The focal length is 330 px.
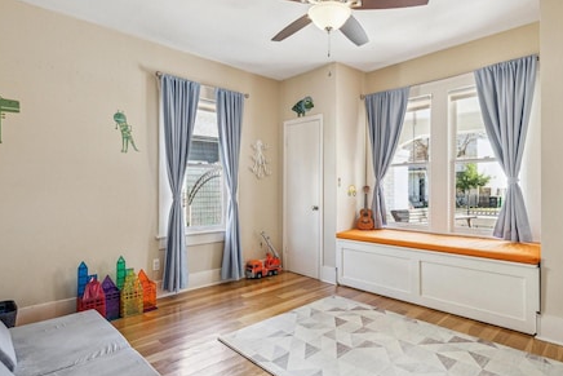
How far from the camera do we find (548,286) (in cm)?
251

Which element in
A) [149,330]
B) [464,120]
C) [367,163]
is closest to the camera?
[149,330]

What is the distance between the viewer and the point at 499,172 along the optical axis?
341 centimetres

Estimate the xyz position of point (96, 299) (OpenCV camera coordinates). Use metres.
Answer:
(-1.67, 1.02, 3.14)

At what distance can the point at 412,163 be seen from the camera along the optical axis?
4111mm

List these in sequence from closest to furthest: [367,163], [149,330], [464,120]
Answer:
[149,330] < [464,120] < [367,163]

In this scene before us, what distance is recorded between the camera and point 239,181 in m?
4.54

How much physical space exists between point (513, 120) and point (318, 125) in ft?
7.25

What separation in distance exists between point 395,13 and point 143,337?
3582 millimetres

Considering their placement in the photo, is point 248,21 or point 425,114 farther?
point 425,114

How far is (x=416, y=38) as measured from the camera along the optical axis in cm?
351

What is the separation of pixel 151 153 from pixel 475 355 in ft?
11.7

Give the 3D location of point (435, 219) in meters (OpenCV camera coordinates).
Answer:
(1.86, 0.37, 3.84)

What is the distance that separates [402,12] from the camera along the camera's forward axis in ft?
9.74

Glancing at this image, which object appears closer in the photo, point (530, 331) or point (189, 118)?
point (530, 331)

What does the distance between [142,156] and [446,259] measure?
3.32m

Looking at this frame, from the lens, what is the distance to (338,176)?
4.21 m

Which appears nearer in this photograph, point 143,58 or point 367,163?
point 143,58

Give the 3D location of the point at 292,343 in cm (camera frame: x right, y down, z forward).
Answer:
(10, 122, 260)

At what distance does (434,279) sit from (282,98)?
3.24 metres

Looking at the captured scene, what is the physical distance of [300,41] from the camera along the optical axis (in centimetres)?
365

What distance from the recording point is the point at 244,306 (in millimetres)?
3429

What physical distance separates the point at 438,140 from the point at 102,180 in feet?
12.2
